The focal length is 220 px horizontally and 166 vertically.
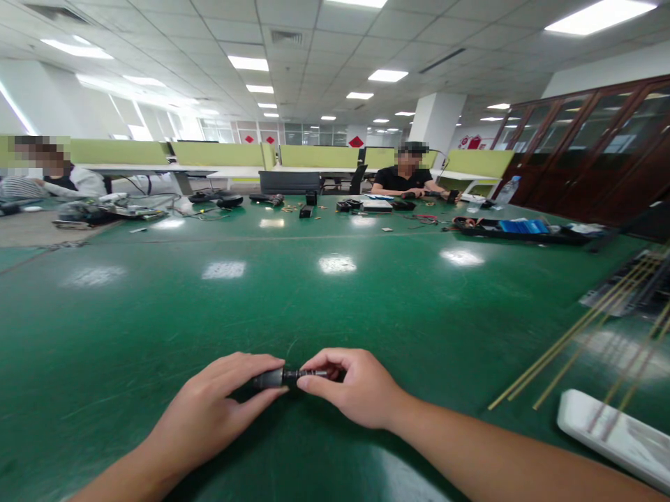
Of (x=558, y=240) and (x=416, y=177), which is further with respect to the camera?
(x=416, y=177)

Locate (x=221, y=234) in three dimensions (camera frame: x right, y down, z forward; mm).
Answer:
(-417, -80, 784)

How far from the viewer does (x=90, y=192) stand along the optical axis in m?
1.53

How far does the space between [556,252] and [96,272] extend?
137.5 centimetres

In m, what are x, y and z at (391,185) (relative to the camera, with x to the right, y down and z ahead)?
(0.443, -0.682, 1.723)

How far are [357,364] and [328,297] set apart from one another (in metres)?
0.23

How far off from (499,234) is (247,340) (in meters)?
0.98

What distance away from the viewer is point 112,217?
0.86 m

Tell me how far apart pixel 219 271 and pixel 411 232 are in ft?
2.31

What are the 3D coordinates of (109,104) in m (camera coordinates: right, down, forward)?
(-6.670, -5.726, 6.224)

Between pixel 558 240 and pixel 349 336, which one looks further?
pixel 558 240

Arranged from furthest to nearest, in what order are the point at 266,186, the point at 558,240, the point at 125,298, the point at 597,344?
the point at 266,186
the point at 558,240
the point at 125,298
the point at 597,344

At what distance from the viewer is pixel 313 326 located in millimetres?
390

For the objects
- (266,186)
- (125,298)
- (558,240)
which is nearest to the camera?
(125,298)

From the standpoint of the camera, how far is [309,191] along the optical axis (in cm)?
114.2

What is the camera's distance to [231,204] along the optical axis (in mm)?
1082

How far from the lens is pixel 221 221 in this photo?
0.92 metres

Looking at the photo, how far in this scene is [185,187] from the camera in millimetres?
3865

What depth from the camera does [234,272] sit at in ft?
1.78

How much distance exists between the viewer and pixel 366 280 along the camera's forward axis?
539mm

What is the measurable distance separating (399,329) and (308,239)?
48.9cm

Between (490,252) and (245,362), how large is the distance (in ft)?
2.61
